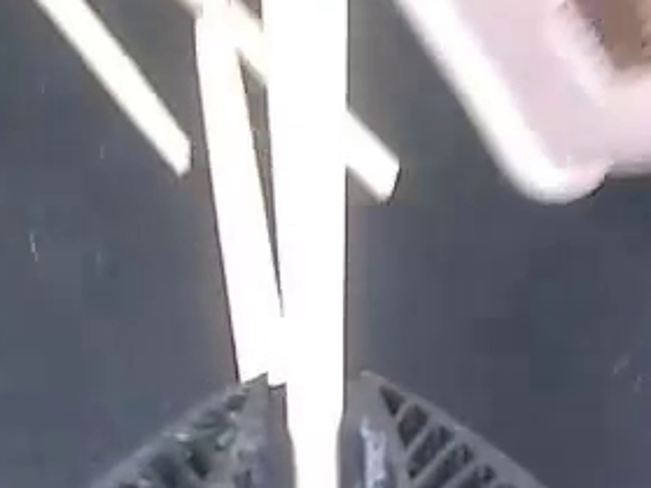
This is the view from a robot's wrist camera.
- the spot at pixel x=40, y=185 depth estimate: 245 millimetres
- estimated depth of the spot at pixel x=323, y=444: 127 millimetres
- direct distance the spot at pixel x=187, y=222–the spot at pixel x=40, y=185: 34 millimetres
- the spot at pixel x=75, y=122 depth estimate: 247 millimetres
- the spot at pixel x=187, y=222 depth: 253 millimetres
